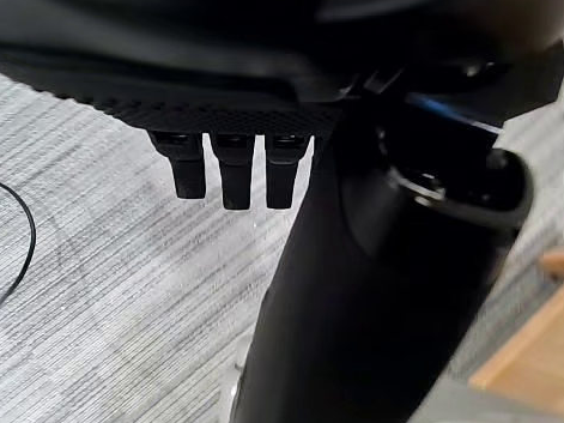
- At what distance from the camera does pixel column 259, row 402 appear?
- Approximately 10.8 cm
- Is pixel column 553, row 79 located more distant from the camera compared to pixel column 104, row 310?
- No
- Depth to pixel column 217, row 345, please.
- Approximately 57.1 cm
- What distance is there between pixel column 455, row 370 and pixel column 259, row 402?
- Approximately 57.8 cm
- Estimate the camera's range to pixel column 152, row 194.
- Approximately 58.9 cm
